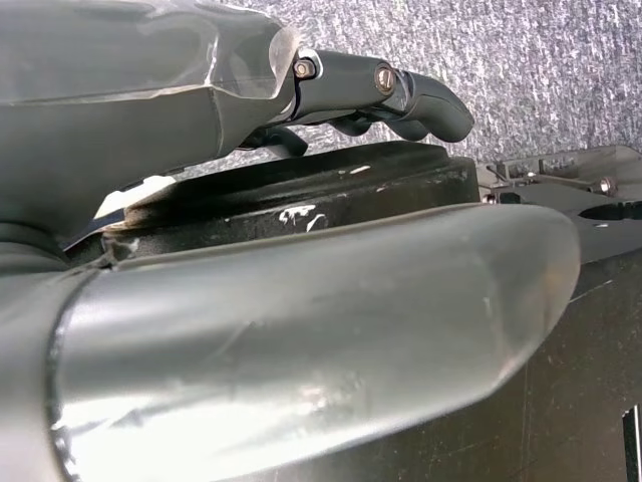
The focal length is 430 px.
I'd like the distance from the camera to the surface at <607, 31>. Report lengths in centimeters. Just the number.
56.8
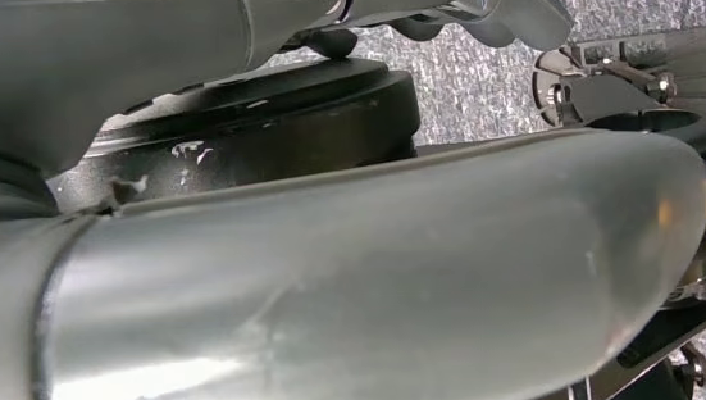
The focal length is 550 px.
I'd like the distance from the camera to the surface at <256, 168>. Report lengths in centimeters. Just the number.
14.6
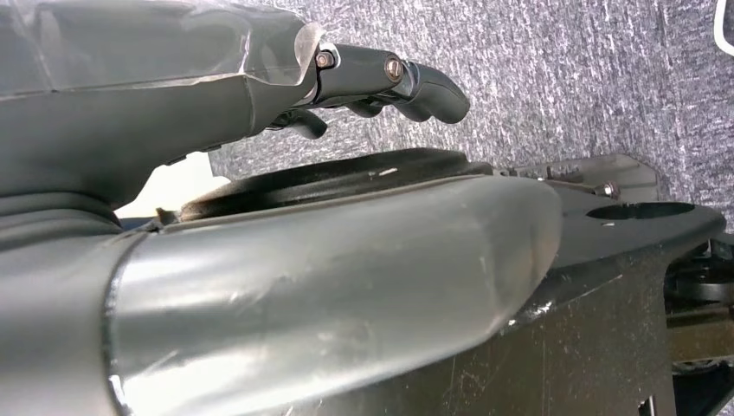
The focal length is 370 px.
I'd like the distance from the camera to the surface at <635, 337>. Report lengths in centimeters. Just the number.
13.7
